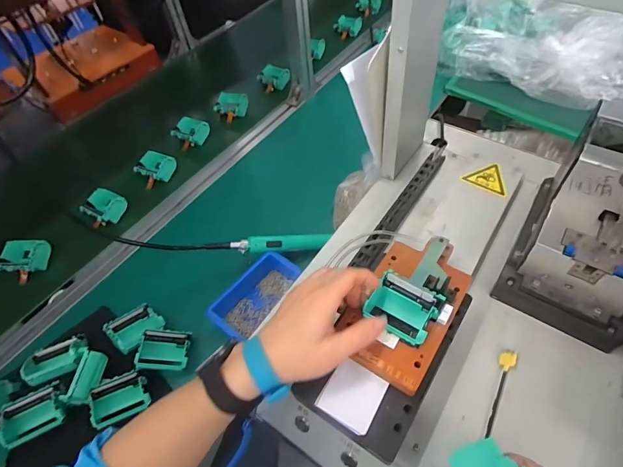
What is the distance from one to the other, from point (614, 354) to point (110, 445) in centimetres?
56.7

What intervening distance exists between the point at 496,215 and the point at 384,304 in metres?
0.258

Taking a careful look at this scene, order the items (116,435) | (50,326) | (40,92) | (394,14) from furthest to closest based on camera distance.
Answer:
(40,92), (50,326), (394,14), (116,435)

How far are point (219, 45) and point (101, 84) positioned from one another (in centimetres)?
42.2

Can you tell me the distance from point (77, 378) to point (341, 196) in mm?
500

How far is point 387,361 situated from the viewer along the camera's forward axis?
0.361 metres

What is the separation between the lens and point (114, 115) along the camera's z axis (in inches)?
42.16

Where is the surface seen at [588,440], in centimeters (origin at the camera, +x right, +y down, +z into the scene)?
(29.9, 22.3, 37.9)

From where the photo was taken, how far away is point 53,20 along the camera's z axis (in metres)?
1.021

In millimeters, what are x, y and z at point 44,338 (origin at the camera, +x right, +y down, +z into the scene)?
(-435, 172, 644)

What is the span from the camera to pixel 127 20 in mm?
1061

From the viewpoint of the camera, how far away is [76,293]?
69.3cm

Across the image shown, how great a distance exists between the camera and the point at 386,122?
1.799 feet

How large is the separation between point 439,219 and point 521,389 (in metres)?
0.250

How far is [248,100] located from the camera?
1.020m

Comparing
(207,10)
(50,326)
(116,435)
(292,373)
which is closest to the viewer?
(292,373)

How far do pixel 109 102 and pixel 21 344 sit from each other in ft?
2.261

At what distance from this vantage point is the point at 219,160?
88.2cm

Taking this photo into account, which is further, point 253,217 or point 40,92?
point 40,92

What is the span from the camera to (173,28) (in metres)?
1.141

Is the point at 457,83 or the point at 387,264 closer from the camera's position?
the point at 387,264

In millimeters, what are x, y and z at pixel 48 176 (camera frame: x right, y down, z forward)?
(-689, -150, 1037)

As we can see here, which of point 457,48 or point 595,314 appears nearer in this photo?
point 595,314
